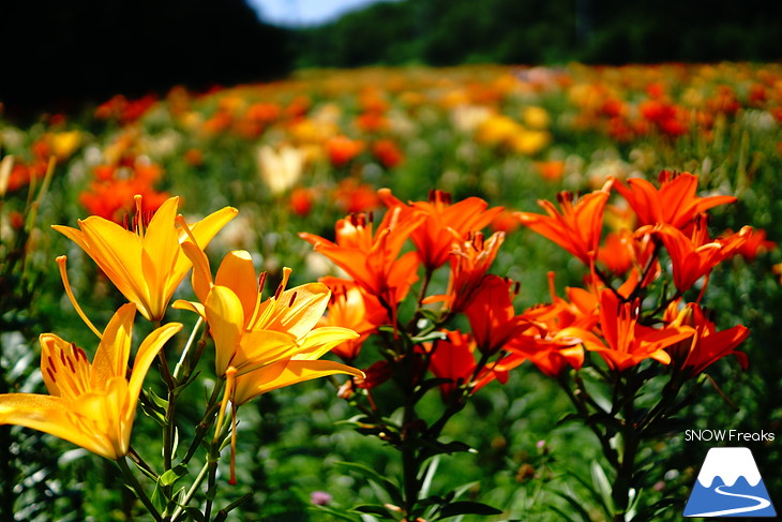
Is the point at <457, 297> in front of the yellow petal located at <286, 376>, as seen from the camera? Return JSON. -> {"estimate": false}
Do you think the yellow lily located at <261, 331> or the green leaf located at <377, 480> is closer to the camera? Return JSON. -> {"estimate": "yellow lily"}
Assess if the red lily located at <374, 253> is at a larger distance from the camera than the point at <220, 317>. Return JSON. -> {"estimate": true}
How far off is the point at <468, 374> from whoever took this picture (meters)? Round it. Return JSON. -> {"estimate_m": 0.78}
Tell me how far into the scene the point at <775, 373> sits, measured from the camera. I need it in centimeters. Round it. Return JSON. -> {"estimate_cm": 106}
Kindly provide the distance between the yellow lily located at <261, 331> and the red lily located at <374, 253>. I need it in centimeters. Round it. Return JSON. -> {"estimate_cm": 15}
